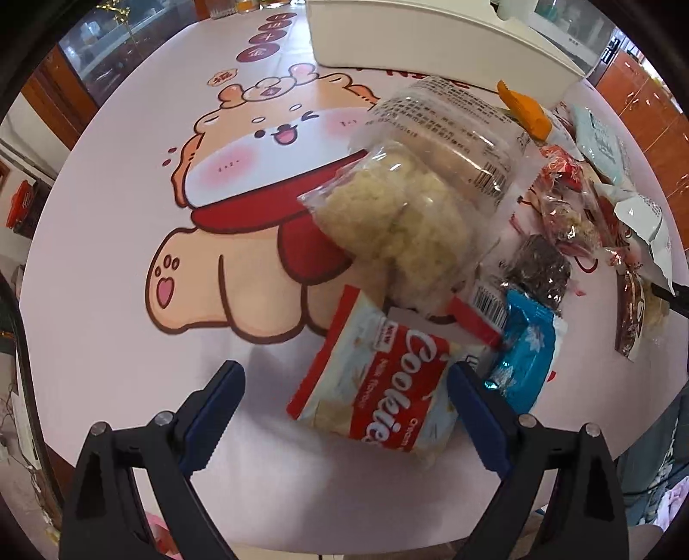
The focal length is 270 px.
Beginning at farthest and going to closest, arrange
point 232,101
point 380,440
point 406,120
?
point 232,101
point 406,120
point 380,440

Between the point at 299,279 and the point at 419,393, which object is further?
the point at 299,279

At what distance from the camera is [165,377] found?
0.406ft

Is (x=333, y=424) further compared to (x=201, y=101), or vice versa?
(x=201, y=101)

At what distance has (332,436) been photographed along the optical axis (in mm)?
119

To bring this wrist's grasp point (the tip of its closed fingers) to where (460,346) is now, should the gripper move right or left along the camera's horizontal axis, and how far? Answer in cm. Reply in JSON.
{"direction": "right", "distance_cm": 5.4}

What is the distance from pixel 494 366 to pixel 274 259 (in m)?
0.130

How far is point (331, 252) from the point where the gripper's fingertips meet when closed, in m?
0.058

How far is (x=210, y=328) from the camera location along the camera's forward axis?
132 mm

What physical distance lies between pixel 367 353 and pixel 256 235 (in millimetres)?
92

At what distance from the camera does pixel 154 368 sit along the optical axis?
0.125 meters

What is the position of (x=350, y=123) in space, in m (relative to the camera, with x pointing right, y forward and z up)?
(0.006, 0.171, 0.127)

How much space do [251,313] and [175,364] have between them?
57 mm

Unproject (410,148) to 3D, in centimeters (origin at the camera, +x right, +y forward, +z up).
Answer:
(3.7, 12.8, 7.9)

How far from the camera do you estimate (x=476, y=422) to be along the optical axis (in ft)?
0.257

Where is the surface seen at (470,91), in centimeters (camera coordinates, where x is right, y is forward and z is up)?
(13.5, 19.5, 21.1)

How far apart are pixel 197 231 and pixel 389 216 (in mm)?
117

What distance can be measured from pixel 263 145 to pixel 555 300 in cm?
21.9

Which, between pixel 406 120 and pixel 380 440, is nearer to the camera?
pixel 380 440

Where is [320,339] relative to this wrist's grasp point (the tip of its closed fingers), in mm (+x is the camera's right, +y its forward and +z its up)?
(-11, 1, 11)

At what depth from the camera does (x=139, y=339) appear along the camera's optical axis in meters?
0.129

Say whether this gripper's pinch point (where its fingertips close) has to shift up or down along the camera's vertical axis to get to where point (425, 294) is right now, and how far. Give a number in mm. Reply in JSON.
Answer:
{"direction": "up", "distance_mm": 34}

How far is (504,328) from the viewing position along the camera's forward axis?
0.132 metres

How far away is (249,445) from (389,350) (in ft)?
0.294

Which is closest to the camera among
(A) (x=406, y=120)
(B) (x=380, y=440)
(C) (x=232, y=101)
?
(B) (x=380, y=440)

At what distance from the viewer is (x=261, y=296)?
0.137 meters

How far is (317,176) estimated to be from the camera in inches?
6.18
